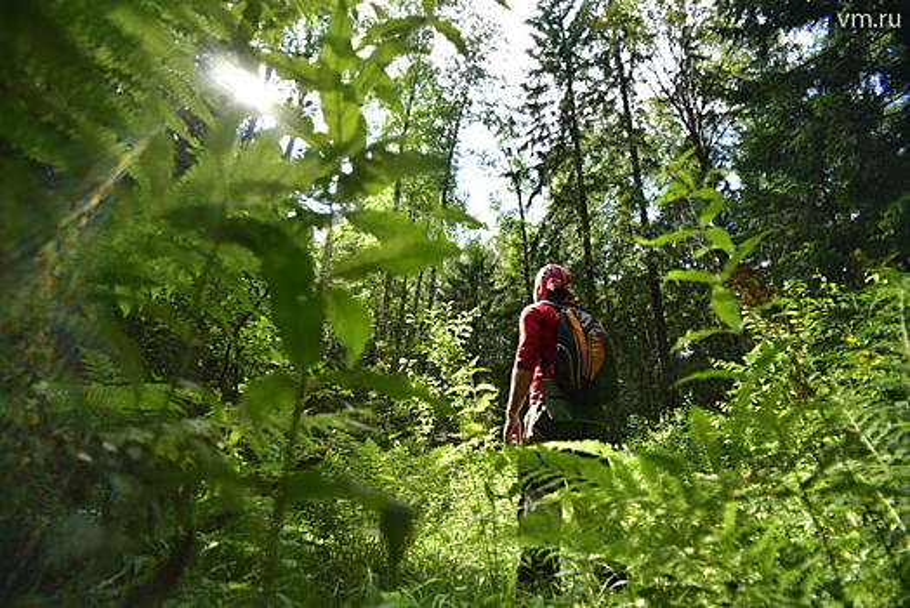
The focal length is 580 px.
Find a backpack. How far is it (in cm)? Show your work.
Location: (584, 358)
Endpoints: (568, 304), (598, 409)
Span in the image = √((598 - 568)² + (409 - 304)²) = 109 px
True span ≈ 59.8 cm
Depth = focal length · true span / span in the image = 580 · 59.8 / 109 = 318.2 cm
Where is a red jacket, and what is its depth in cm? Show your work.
Location: (537, 344)
Endpoints: (535, 402), (539, 303)
Span in the image = √((539 - 535)² + (402 - 303)²) = 99 px
True span ≈ 55.7 cm
Depth = focal length · true span / span in the image = 580 · 55.7 / 99 = 326.3 cm
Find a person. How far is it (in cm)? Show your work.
Location: (540, 403)
Endpoints: (534, 581), (547, 264)
Span in the image = √((547 - 534)² + (581 - 264)²) = 317 px
True span ≈ 177.1 cm
Depth = focal length · true span / span in the image = 580 · 177.1 / 317 = 324.0 cm
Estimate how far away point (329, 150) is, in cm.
111.1
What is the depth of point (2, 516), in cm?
120.7
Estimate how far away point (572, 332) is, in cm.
318.6
